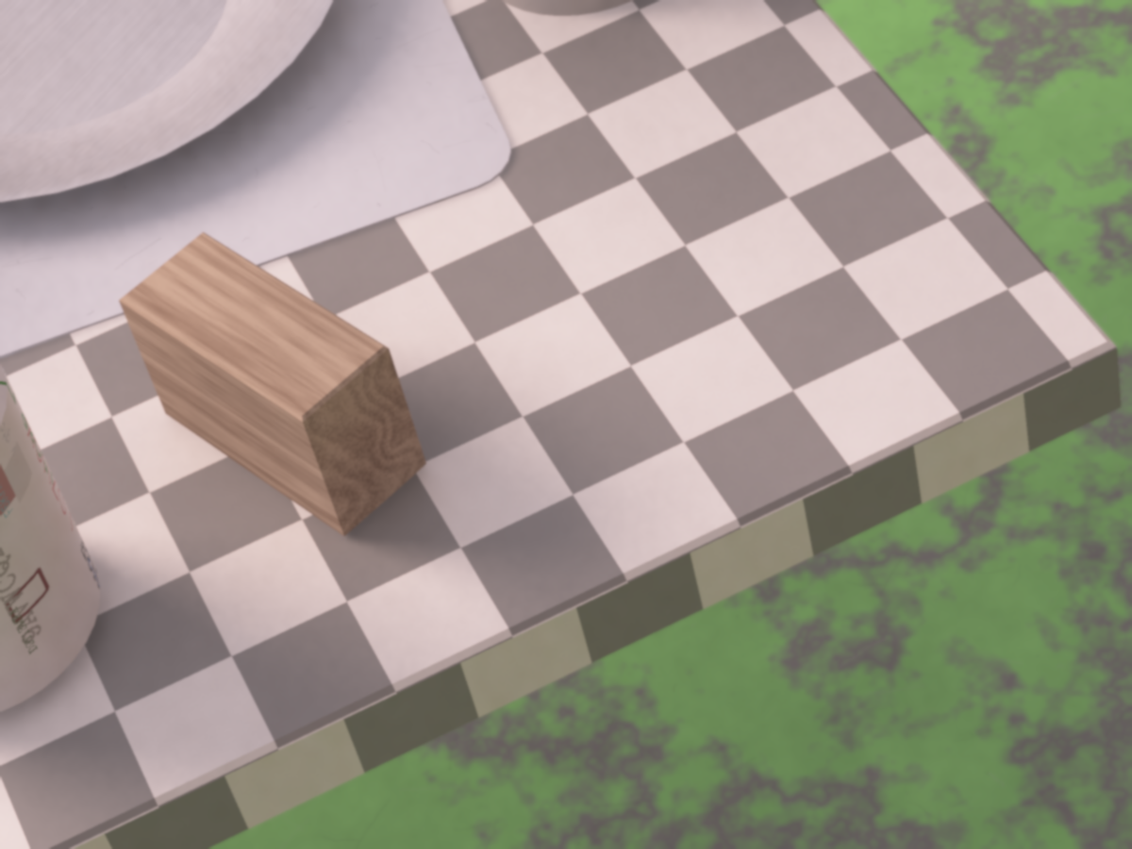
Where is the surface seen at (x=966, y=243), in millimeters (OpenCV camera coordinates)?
(115, -52, 883)

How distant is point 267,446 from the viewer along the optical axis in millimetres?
847

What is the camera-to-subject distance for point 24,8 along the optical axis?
3.363 ft

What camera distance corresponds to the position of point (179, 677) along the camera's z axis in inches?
32.59

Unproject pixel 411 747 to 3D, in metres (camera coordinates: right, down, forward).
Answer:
(-0.042, 0.088, 0.831)

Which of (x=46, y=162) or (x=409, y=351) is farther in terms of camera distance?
(x=46, y=162)

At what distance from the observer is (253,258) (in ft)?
3.052

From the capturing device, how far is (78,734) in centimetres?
82.1

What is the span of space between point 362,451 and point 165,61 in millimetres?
212

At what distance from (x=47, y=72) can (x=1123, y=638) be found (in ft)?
2.565

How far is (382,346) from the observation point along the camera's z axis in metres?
0.826

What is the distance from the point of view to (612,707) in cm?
162.1

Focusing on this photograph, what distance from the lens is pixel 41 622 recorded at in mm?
813

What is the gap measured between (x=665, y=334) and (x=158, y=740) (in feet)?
0.615

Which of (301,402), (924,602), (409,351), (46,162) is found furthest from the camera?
(924,602)

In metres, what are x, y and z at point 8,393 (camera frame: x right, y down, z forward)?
(-0.143, -0.008, 0.786)

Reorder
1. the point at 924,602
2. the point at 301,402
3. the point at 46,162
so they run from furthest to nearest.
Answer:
the point at 924,602, the point at 46,162, the point at 301,402

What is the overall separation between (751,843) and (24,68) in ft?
2.269

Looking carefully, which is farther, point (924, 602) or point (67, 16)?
point (924, 602)

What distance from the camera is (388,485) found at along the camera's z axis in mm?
853

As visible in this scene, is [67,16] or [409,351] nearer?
[409,351]

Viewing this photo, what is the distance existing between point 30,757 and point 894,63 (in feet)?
3.905

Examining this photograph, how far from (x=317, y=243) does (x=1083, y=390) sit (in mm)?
237
